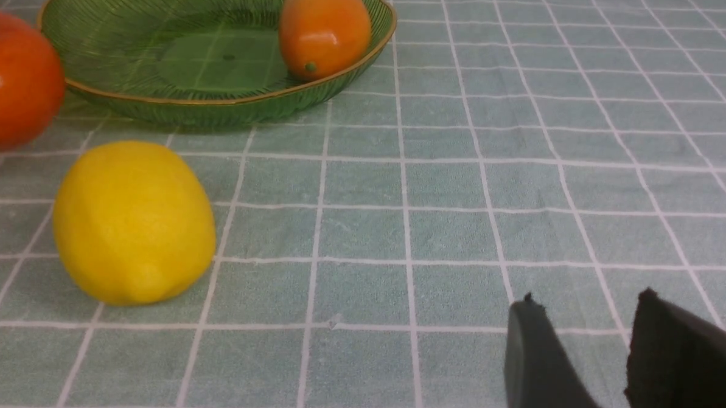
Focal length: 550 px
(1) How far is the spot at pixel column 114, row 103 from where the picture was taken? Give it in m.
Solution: 0.335
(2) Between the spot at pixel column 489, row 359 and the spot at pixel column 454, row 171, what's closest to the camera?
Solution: spot at pixel column 489, row 359
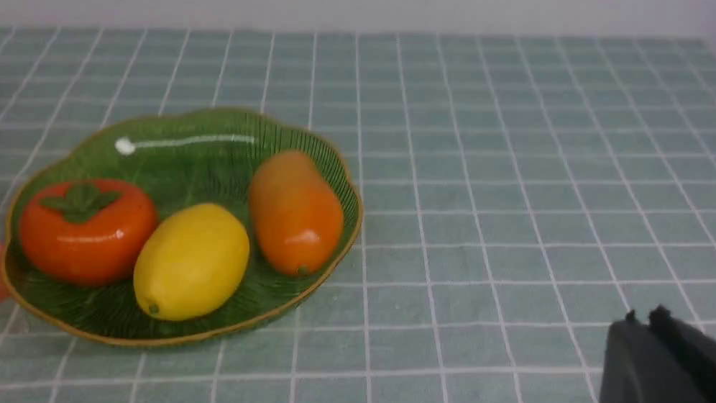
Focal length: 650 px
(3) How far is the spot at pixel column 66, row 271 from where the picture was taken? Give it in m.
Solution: 0.446
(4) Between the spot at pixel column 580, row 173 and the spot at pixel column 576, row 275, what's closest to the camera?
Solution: spot at pixel column 576, row 275
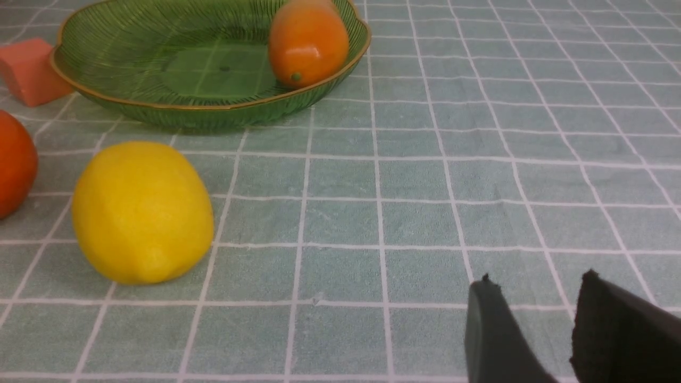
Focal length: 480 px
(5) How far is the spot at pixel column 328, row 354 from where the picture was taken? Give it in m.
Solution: 0.233
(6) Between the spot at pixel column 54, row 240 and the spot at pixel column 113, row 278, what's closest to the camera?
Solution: spot at pixel column 113, row 278
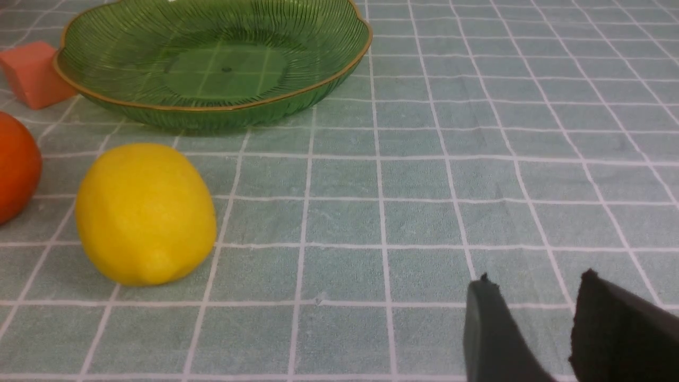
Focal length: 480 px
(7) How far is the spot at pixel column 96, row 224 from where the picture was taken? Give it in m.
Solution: 0.230
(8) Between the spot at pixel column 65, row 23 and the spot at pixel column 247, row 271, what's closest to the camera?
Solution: spot at pixel column 247, row 271
